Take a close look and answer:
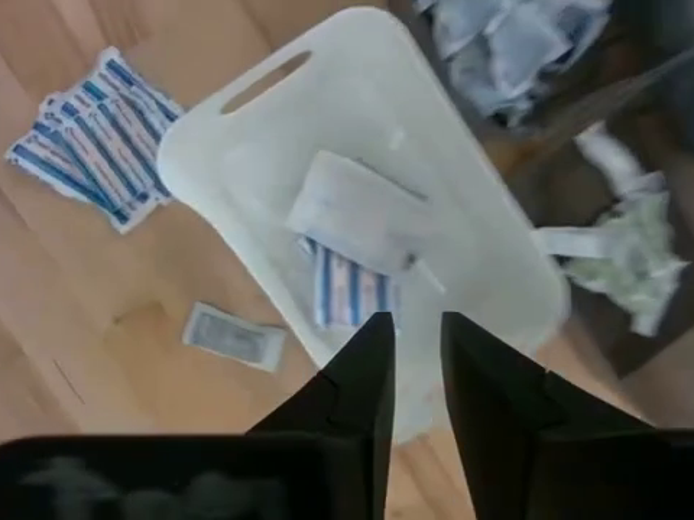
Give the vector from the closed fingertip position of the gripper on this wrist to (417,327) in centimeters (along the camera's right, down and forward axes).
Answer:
(2.9, 2.7, 20.9)

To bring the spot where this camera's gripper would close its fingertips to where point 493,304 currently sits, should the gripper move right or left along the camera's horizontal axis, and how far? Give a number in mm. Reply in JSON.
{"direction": "right", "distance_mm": 76}

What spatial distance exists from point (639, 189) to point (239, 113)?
27.4cm

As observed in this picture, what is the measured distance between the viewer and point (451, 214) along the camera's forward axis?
0.313m

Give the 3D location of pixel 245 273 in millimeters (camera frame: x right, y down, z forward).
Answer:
(-66, 9, 317)

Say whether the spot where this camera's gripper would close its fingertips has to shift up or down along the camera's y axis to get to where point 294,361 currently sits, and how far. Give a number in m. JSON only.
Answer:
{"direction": "down", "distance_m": 0.051}

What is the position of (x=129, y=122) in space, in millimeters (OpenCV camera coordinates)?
(-134, -85, 301)

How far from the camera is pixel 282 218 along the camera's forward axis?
1.014ft

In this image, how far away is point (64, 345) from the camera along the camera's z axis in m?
0.316

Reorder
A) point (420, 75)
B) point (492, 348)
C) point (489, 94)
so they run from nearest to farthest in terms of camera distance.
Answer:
point (492, 348) → point (420, 75) → point (489, 94)

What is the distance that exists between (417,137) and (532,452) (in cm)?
25.8

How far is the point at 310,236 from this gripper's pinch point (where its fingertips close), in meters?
0.193

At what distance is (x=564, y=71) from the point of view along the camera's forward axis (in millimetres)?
303

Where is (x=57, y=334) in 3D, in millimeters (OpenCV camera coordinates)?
(-185, 48, 315)

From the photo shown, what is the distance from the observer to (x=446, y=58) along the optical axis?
292 mm

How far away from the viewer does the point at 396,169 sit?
308mm

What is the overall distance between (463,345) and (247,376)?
0.259 m

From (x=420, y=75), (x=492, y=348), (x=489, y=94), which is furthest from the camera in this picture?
(x=489, y=94)

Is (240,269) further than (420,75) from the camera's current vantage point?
Yes

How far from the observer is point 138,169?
0.304m

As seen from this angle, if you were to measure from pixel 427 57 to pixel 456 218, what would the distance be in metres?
0.107

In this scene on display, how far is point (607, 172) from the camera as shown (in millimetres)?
314

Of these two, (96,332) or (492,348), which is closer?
(492,348)

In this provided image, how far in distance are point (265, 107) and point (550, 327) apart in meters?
0.207

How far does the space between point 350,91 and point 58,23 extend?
18.1cm

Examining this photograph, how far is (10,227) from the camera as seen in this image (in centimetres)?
30.8

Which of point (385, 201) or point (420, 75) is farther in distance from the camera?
point (385, 201)
